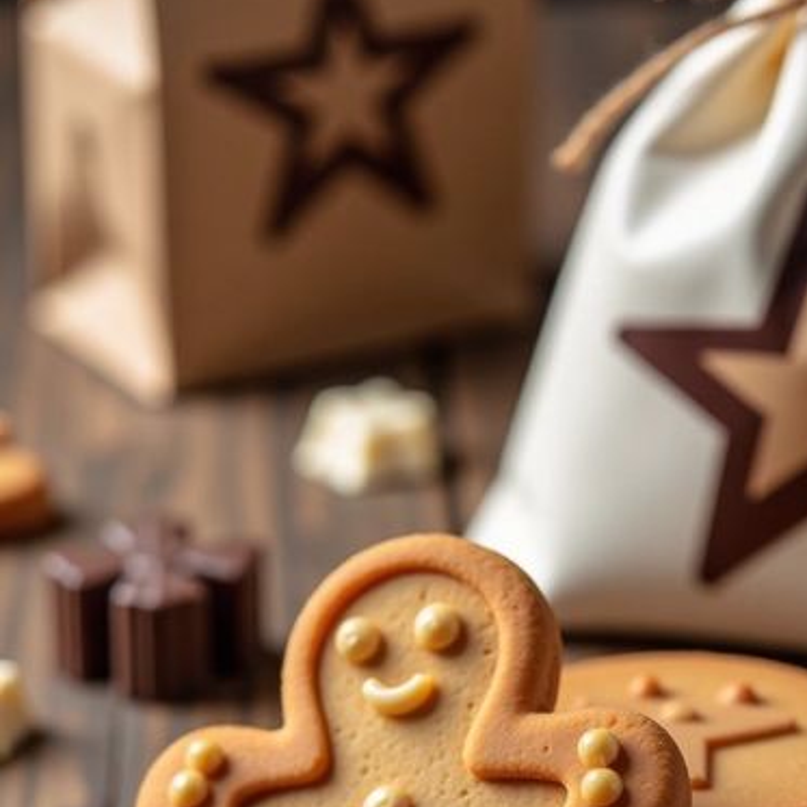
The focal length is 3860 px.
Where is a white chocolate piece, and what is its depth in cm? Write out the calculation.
Location: (368, 438)
Endpoints: (295, 448), (438, 429)
Size in the image = sqrt((438 - 295)**2 + (448 - 429)**2) = 144 px
True size ~ 3.1 cm
Distance = focal length * true size / size in the image = 3860 * 3.1 / 144 = 83.1 cm
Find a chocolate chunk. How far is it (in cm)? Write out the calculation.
Location: (156, 609)
Endpoints: (55, 604), (258, 613)
Size in the image = sqrt((258 - 55)**2 + (613 - 604)**2) = 203 px
True size ~ 3.9 cm
Distance = focal length * true size / size in the image = 3860 * 3.9 / 203 = 74.2 cm
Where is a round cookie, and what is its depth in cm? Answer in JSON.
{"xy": [751, 756], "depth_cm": 63.9}
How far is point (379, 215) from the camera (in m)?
0.861
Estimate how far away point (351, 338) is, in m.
0.873
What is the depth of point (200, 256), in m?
0.836
